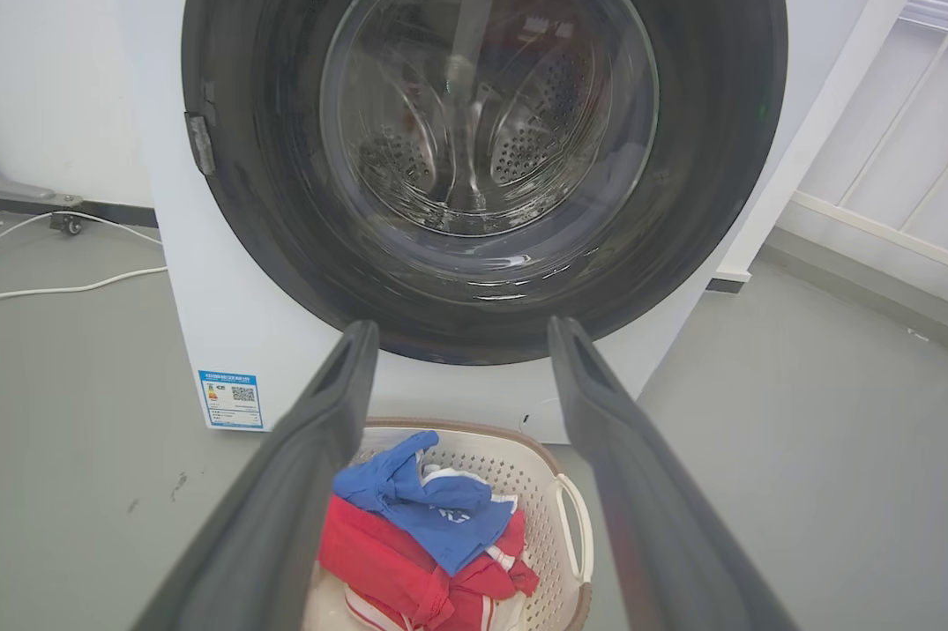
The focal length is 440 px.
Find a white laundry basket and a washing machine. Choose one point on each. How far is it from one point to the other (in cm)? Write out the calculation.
White laundry basket: at (488, 451), depth: about 55.3 cm
Washing machine: at (436, 197), depth: about 47.6 cm
Difference across the image: about 31.1 cm
Depth difference = 55.3 - 47.6 = 7.7 cm
Distance = sqrt(difference across the image^2 + depth difference^2) = sqrt(31.1^2 + 7.7^2) = 32.0 cm
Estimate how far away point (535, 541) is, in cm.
52.5
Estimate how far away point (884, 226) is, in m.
1.491
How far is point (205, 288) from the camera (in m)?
0.463
